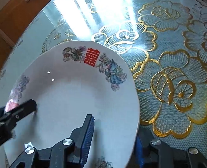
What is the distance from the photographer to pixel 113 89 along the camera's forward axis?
0.415 feet

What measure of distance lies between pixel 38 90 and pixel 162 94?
0.581 ft

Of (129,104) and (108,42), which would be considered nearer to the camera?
(129,104)

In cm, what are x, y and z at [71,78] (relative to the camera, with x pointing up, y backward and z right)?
(0.7, -17.3, -4.4)

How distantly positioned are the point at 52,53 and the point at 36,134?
121 mm

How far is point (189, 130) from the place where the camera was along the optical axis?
0.343 ft

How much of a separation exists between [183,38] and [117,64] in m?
0.124

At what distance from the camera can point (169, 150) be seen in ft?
0.210

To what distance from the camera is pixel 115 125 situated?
10.8 cm

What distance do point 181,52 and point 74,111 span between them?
0.163m

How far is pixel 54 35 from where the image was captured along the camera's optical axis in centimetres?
28.1

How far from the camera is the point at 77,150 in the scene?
0.072 meters

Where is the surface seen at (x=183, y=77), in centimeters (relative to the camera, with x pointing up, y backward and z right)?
(0.8, -13.3, 9.7)

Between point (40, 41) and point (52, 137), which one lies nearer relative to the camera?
point (52, 137)

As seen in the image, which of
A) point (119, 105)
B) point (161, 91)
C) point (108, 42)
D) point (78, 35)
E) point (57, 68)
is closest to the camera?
point (119, 105)

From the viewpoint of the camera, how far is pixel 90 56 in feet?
0.503

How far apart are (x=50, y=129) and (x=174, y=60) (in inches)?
7.40

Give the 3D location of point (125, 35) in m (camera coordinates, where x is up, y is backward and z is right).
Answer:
(0.080, -0.197, 0.036)

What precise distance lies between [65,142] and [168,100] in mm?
113

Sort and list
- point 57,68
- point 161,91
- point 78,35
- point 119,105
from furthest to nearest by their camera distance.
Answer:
point 78,35
point 57,68
point 161,91
point 119,105

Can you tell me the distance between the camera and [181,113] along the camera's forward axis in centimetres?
11.6

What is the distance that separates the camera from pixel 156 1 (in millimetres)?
224

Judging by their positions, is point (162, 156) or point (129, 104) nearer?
point (162, 156)
